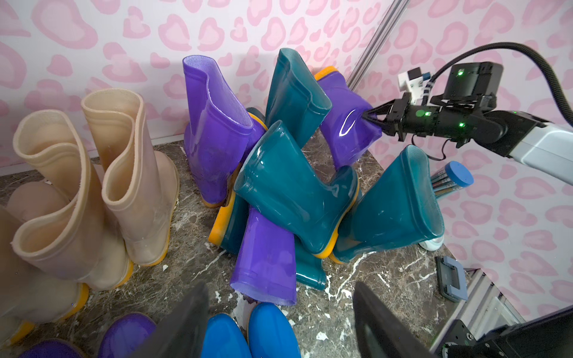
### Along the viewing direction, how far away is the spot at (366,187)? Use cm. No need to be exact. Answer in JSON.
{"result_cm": 67}

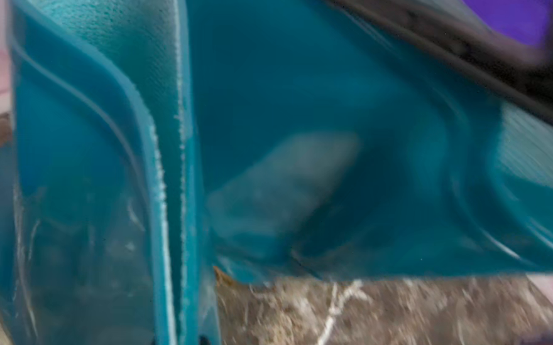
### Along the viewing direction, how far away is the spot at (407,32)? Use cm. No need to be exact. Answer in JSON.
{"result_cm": 12}

